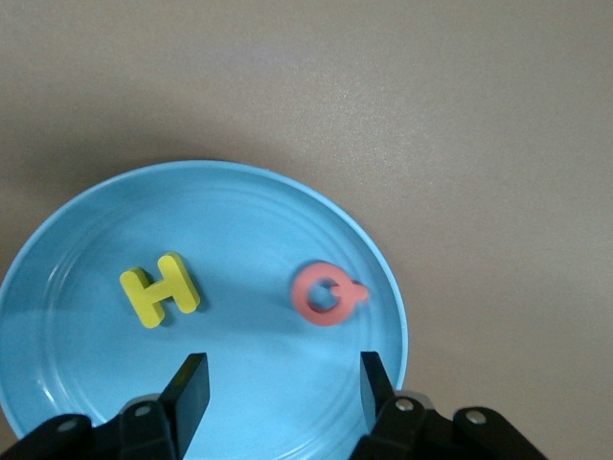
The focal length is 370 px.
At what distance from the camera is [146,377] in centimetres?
19.9

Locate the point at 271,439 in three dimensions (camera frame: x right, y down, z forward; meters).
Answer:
(-0.021, 0.120, 0.213)

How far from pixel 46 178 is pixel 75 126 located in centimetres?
2.9

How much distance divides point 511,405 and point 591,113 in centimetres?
18.0

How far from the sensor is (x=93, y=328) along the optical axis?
0.190 meters

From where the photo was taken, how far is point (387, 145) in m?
0.190

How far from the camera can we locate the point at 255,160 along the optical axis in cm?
18.5

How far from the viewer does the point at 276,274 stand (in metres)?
0.195

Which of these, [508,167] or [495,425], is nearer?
[495,425]

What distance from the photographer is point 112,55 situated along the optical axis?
0.548 feet

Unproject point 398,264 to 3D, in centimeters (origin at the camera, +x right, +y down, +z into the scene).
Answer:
(5.0, 1.8, 20.5)

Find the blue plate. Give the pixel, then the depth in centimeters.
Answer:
[57,278], 17.6 centimeters

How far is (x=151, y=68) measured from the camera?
6.70 inches

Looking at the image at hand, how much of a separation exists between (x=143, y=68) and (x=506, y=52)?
0.585ft

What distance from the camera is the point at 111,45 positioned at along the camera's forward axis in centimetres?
16.6

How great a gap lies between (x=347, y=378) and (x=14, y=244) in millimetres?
184

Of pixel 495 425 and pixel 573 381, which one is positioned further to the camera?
pixel 573 381

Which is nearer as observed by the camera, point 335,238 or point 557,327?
point 335,238
